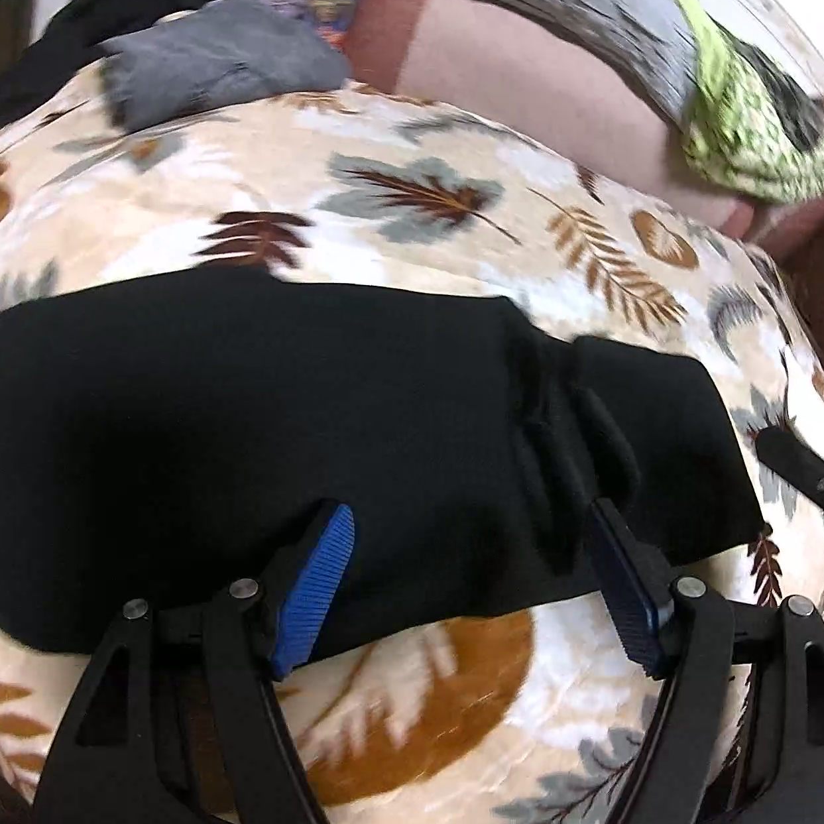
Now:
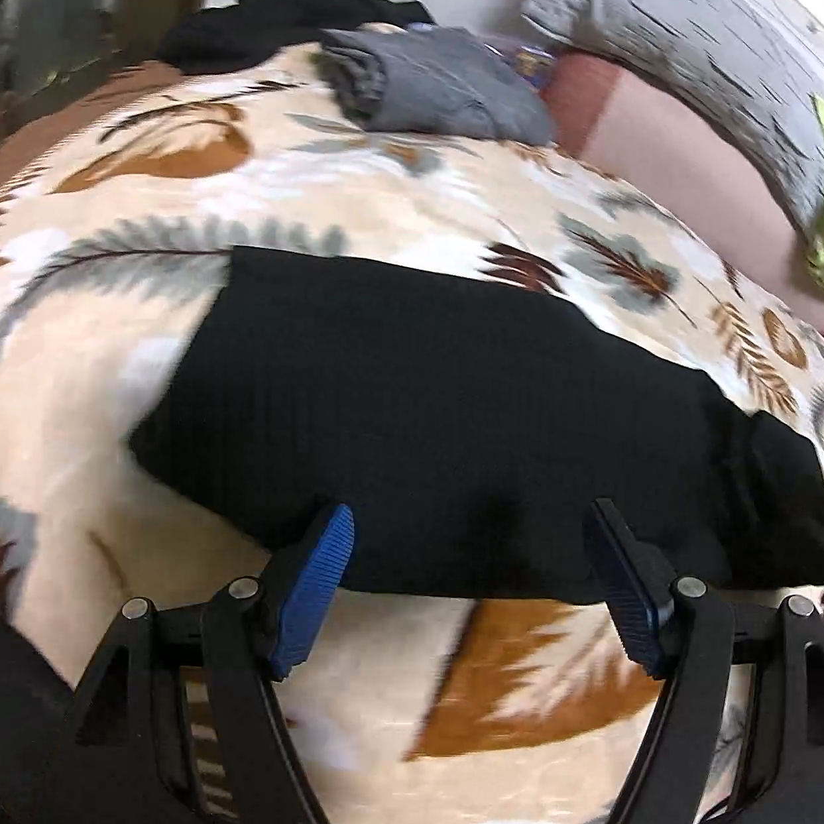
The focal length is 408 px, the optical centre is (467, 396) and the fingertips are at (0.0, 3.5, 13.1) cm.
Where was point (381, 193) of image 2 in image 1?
[97, 205]
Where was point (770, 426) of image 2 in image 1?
[605, 354]
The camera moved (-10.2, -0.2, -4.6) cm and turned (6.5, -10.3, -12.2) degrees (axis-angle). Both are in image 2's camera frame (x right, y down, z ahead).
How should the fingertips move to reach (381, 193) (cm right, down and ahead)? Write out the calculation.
In image 1: (97, 205)
Lens distortion: too large to triangulate
Depth by eye: about 23.5 cm
Right of the camera: about -5.5 cm
Down from the camera: about -13.1 cm
Offset = (right, down, depth) - fingertips = (-5.5, -13.1, 23.5) - (0.0, 3.5, 13.1) = (-5.5, -16.6, 10.4) cm
Between the fingers? no
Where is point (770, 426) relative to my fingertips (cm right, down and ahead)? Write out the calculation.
In image 1: (605, 354)
Lens distortion: too large to triangulate
Depth by eye: about 21.1 cm
Right of the camera: about 19.8 cm
Down from the camera: about 2.0 cm
Offset = (right, down, depth) - fingertips = (19.8, 2.0, 21.1) - (0.0, 3.5, 13.1) = (19.8, -1.5, 8.0) cm
Between the fingers? no
